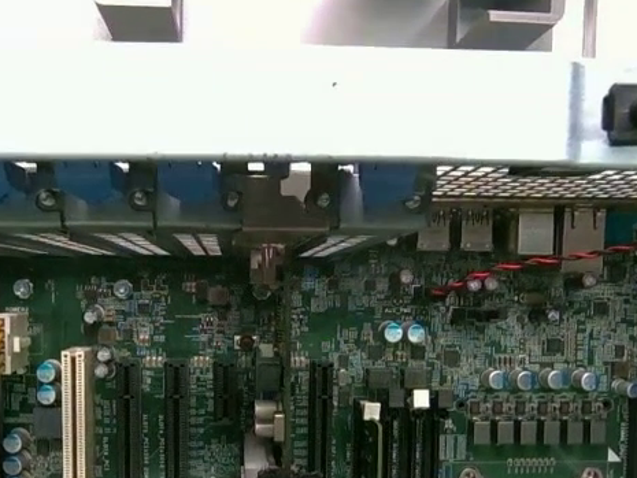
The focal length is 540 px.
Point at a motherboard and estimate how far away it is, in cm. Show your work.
Position in the image: (462, 414)
Endpoints: (3, 410), (626, 423)
Size in the image = sqrt((626 - 3)^2 + (423 - 410)^2) = 623 px
Physical size: about 27.4 cm
Depth = focal length * physical size / size in the image = 540 * 27.4 / 623 = 23.7 cm
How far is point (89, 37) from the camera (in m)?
0.240
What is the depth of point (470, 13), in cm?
23.1
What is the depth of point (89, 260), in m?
0.227
